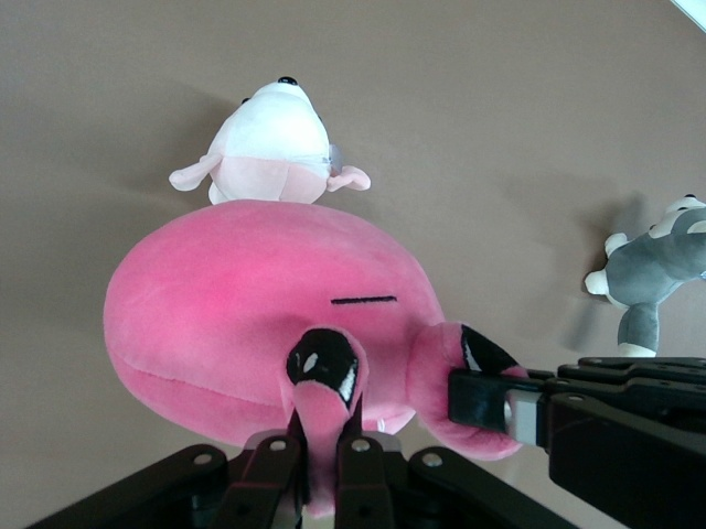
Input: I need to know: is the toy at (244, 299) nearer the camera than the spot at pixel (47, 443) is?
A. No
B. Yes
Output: B. Yes
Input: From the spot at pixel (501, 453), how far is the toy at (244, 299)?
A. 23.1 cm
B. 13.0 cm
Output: B. 13.0 cm
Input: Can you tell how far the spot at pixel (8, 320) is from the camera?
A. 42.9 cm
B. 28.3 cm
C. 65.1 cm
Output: A. 42.9 cm
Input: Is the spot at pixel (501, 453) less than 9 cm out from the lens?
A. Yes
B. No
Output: B. No
